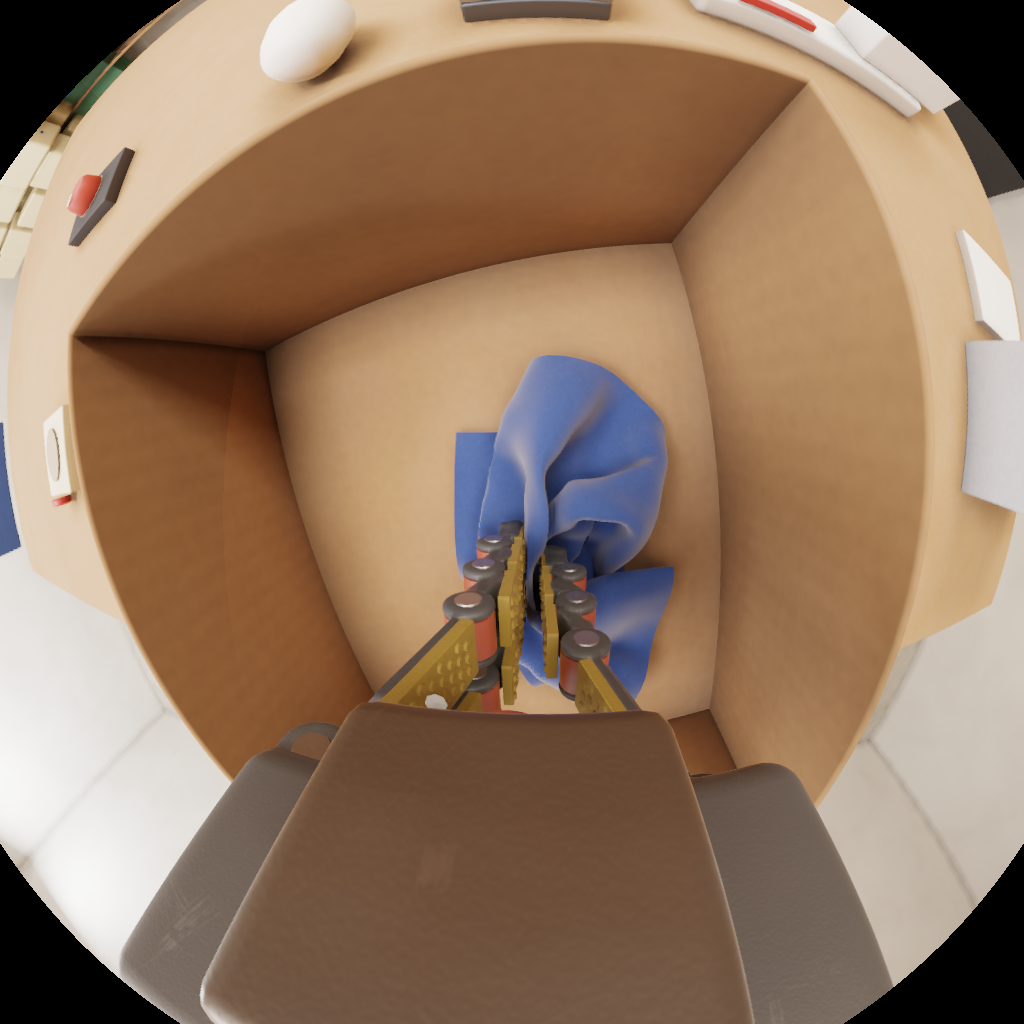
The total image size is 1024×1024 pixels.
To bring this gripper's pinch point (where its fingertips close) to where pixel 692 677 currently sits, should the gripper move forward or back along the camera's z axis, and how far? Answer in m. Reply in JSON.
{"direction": "forward", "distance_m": 0.037}

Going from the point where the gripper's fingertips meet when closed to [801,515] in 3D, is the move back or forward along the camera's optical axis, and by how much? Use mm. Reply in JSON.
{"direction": "back", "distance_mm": 65}

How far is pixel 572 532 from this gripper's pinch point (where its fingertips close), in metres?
0.028

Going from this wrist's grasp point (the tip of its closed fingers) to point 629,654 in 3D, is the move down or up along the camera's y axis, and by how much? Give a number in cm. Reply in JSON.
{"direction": "down", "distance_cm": 4.9}

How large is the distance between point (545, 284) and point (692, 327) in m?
0.075

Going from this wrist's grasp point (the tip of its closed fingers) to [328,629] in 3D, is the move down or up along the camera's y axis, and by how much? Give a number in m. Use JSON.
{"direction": "down", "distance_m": 0.041}

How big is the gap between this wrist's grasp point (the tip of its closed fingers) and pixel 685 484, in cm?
9.0

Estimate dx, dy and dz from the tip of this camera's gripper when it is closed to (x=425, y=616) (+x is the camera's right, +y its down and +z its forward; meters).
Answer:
(-0.060, 0.030, 0.037)

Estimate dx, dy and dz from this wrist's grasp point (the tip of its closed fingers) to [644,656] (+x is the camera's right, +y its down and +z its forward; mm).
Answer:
(64, 50, 19)

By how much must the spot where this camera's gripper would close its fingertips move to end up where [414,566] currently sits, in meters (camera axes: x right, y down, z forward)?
(-0.063, 0.000, 0.029)

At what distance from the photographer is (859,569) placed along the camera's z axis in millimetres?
72

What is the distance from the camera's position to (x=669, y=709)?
21.2cm

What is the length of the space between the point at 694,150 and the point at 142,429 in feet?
0.712

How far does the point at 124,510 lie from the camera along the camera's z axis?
0.079 meters

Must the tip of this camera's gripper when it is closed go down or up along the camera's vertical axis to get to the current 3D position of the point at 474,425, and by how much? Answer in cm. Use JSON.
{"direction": "up", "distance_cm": 7.2}

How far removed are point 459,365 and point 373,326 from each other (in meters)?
0.052

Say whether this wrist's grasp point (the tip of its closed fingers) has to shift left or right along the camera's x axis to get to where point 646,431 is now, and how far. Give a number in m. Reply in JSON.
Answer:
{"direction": "right", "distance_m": 0.052}

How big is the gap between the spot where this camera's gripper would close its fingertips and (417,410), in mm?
98

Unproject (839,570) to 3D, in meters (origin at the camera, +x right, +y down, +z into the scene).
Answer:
(0.102, 0.018, 0.081)

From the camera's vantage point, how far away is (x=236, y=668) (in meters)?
0.120
